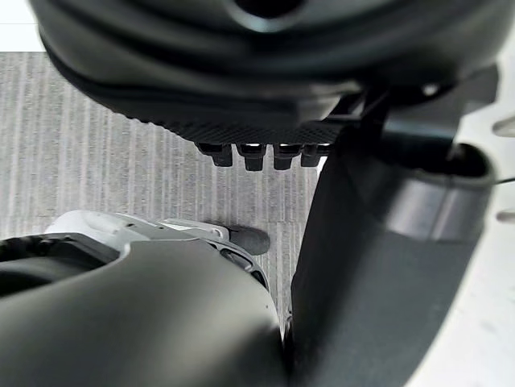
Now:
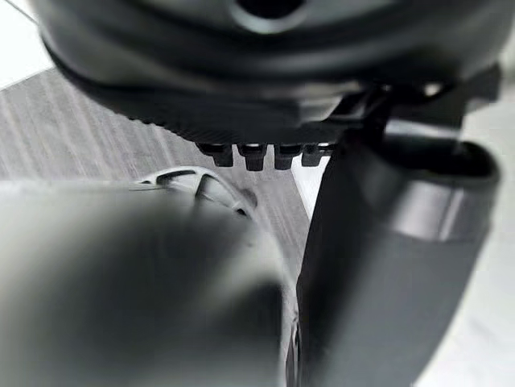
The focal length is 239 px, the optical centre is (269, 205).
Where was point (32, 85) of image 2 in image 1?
hidden
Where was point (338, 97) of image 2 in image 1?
on the gripper
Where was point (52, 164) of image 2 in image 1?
[103, 136]
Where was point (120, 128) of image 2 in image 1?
hidden
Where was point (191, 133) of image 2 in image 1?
on the gripper
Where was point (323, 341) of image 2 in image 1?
on the gripper
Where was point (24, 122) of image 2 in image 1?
hidden
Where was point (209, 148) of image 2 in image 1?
on the gripper
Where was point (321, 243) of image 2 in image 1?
on the gripper
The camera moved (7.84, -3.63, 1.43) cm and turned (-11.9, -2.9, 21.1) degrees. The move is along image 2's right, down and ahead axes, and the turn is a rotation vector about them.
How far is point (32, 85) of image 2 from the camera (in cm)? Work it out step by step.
Same point in image 1: hidden, so can't triangulate
Depth by eye ≈ 54.1 cm
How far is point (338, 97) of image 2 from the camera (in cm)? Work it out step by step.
Same point in image 1: it moves with the camera, so can't triangulate
Depth by eye ≈ 5.0 cm
